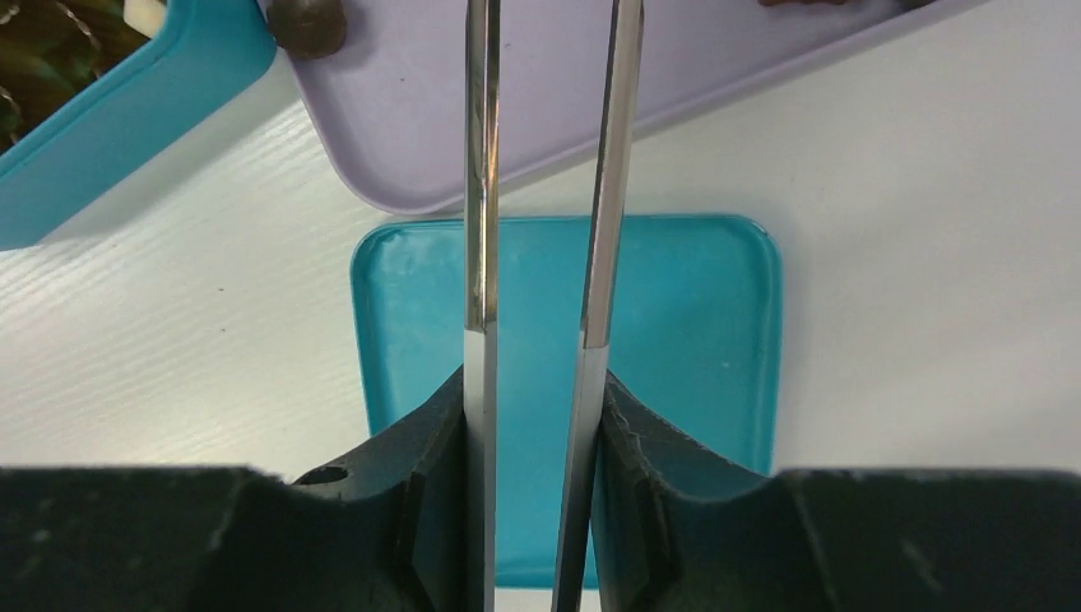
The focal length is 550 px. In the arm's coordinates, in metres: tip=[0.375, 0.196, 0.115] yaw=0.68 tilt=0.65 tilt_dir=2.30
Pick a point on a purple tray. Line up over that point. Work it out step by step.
Purple tray: at (725, 47)
Where the gripper would land: (544, 293)
Error right in the image ~ 0.072 m
Error up in the image ~ 0.100 m
Image right, in the arm's axes = (cos(yaw), sin(yaw)) = (cos(0.68), sin(0.68)) = (0.778, 0.629)
Image up, in the arm's axes = (-sin(yaw), cos(yaw)) = (-0.629, 0.778)
Move = error right * image right + error up * image up = 0.072 * (0.778, 0.629) + 0.100 * (-0.629, 0.778) = (-0.007, 0.123) m
Goal = tip + move = (0.375, 0.196) + (-0.007, 0.123) = (0.368, 0.319) m
Distance to move = sqrt((-0.007)**2 + 0.123**2) = 0.123 m
Already lined up (within 0.02 m)? 0.123 >= 0.02, so no
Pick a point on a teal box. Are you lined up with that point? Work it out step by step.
Teal box: at (208, 54)
Where the gripper would land: (544, 293)
Error right in the image ~ -0.120 m
Error up in the image ~ 0.095 m
Image right, in the arm's axes = (cos(yaw), sin(yaw)) = (cos(0.68), sin(0.68)) = (0.778, 0.629)
Image up, in the arm's axes = (-sin(yaw), cos(yaw)) = (-0.629, 0.778)
Move = error right * image right + error up * image up = -0.120 * (0.778, 0.629) + 0.095 * (-0.629, 0.778) = (-0.153, -0.002) m
Goal = tip + move = (0.375, 0.196) + (-0.153, -0.002) = (0.222, 0.194) m
Distance to move = sqrt((-0.153)**2 + (-0.002)**2) = 0.153 m
Lined up (within 0.02 m)? 0.153 >= 0.02, so no
